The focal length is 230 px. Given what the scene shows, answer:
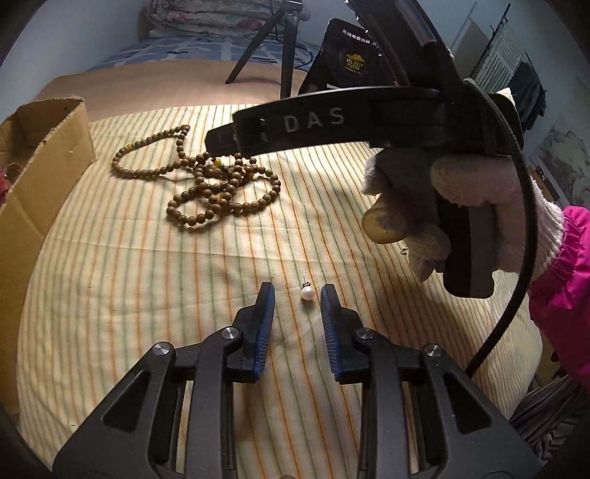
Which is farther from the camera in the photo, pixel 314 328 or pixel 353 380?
pixel 314 328

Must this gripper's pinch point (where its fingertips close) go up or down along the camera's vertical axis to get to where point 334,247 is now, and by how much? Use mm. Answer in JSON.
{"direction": "up", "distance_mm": 24}

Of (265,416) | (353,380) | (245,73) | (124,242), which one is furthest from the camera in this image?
(245,73)

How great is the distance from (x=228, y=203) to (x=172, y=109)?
17.4cm

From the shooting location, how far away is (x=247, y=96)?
0.935 feet

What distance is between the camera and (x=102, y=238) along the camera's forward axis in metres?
0.113

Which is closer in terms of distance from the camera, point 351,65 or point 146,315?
point 146,315

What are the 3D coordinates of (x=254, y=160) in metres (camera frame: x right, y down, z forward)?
(-0.036, -0.063, 0.189)

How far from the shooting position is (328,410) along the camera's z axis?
100 mm

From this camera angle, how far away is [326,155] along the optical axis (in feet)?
0.770

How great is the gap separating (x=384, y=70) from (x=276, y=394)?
350 millimetres

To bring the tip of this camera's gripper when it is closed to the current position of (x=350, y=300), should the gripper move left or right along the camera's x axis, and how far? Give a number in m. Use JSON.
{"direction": "right", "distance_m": 0.037}

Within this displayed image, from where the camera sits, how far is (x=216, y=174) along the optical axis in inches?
6.72

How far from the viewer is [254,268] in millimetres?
139

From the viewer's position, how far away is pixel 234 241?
144 mm

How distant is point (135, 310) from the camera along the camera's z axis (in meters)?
0.099

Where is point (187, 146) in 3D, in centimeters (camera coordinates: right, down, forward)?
(-10.1, -8.0, 18.3)

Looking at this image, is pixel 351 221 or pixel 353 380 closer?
pixel 353 380

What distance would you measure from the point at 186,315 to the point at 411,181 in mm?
140

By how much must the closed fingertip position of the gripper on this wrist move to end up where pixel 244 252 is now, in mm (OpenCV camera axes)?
(-33, -22, 12)

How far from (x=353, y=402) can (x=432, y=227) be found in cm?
11.2

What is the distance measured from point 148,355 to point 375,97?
115mm

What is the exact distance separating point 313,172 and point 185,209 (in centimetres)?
12.1

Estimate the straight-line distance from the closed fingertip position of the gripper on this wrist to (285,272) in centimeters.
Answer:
1.8

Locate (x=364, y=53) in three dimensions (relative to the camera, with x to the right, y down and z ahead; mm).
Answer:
(86, -226, 212)

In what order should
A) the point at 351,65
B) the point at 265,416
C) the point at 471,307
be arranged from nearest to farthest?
the point at 265,416 < the point at 471,307 < the point at 351,65

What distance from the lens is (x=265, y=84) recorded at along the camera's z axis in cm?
33.7
